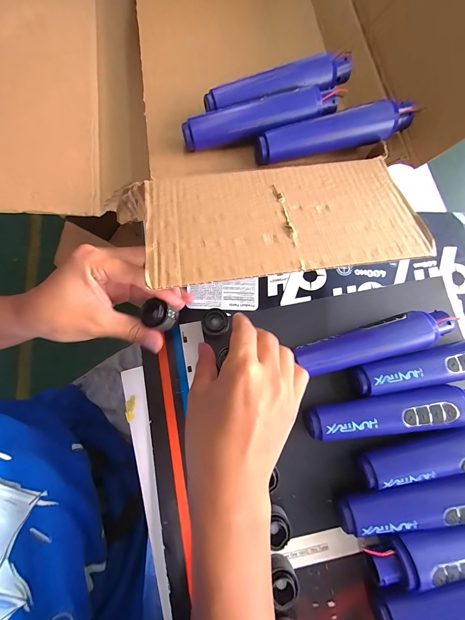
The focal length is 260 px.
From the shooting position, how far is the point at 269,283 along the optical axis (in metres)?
0.310

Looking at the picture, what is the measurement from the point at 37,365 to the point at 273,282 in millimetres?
1103

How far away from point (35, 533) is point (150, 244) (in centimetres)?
30.5

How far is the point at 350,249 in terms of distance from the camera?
220 mm

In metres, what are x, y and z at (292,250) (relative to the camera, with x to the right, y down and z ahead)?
(0.051, -0.050, 0.219)

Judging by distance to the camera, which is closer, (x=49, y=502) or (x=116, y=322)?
(x=116, y=322)

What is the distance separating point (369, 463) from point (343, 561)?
94mm

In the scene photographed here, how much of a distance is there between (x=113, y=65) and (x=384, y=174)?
0.412 metres

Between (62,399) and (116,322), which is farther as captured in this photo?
(62,399)

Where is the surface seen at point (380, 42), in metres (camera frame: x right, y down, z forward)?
(0.203, -0.366, 0.356)

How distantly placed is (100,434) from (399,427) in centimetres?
40.0

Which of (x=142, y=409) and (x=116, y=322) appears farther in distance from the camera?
(x=142, y=409)

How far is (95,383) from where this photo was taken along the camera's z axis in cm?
41.7

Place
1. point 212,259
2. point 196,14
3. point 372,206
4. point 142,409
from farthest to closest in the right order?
point 196,14
point 142,409
point 372,206
point 212,259

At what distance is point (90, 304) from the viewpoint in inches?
8.85

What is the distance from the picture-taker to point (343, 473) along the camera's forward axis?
26.5 centimetres

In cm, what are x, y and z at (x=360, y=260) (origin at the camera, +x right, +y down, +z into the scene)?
(10.5, -4.1, 21.4)

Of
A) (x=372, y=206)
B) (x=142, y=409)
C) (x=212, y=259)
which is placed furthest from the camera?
(x=142, y=409)

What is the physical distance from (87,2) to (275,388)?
60.5 centimetres

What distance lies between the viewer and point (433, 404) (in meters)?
0.245

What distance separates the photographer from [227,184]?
0.256 metres

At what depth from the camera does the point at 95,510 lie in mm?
307

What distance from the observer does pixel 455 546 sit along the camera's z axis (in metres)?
0.227
